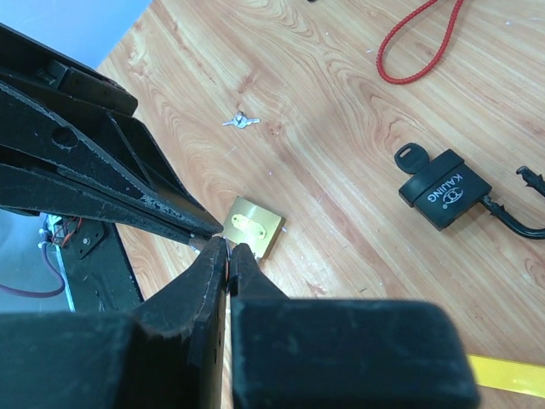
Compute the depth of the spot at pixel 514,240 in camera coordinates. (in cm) 30.7
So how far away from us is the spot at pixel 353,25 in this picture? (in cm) 43.1
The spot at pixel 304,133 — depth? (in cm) 42.5
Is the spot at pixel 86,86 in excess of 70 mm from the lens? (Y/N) Y
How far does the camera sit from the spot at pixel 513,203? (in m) 0.314
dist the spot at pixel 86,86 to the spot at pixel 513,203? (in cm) 32.6
